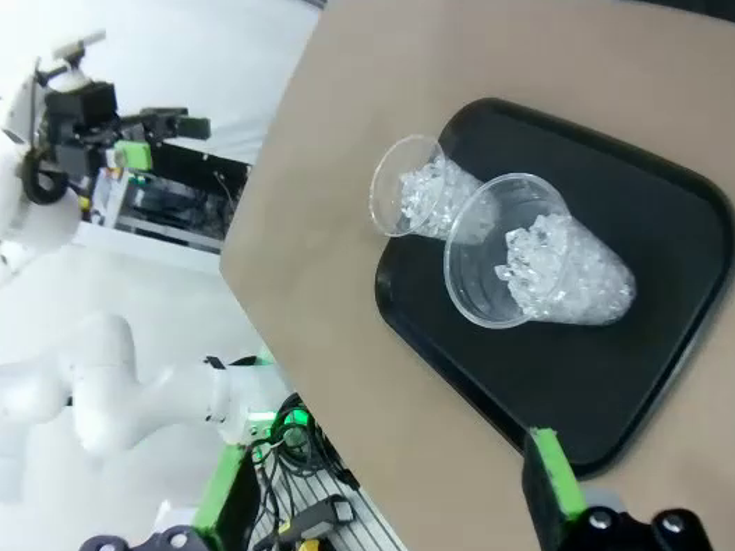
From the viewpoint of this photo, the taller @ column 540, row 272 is 284 mm away.
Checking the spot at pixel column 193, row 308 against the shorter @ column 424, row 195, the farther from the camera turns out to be the spot at pixel column 193, row 308.
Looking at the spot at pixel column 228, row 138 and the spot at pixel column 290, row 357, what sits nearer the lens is the spot at pixel column 290, row 357.
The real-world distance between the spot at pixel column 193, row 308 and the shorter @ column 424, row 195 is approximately 1630 mm.
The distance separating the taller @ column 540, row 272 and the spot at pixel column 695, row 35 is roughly 284 mm.
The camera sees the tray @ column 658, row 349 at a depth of 324 mm.
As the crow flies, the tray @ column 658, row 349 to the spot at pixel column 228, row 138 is 2223 mm.
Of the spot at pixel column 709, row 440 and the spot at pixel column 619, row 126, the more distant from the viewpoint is the spot at pixel column 619, row 126.
